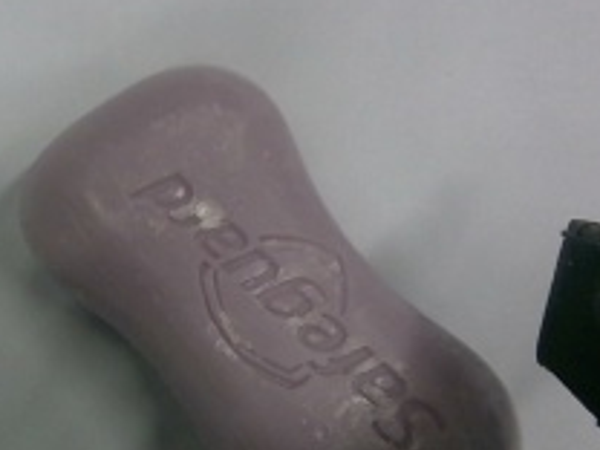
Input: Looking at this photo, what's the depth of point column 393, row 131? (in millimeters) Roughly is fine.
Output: 146
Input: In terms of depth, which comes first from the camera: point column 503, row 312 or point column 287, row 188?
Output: point column 287, row 188
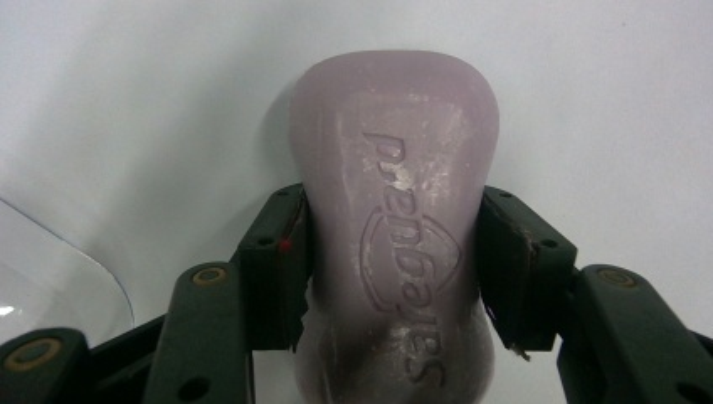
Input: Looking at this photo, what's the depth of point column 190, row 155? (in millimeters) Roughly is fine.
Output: 108
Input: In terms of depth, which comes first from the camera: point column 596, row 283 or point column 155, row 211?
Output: point column 596, row 283
